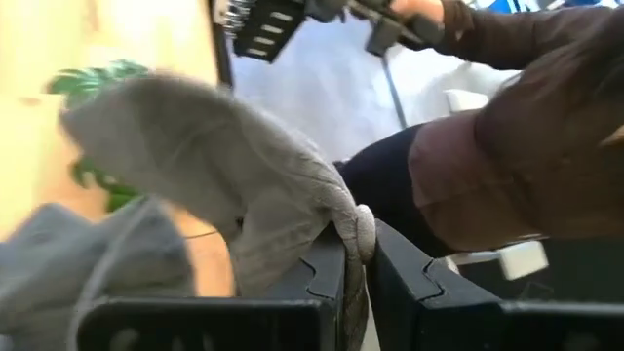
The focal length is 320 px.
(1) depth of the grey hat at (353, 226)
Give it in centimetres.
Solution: Approximately 9.2 centimetres
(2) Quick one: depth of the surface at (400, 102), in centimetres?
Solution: Approximately 234.9 centimetres
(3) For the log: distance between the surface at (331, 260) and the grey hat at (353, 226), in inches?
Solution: Approximately 0.8 inches
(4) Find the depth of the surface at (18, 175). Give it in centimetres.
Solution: Approximately 36.4 centimetres
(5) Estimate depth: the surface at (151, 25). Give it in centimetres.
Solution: Approximately 53.2 centimetres
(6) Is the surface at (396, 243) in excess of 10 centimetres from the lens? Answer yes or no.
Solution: No
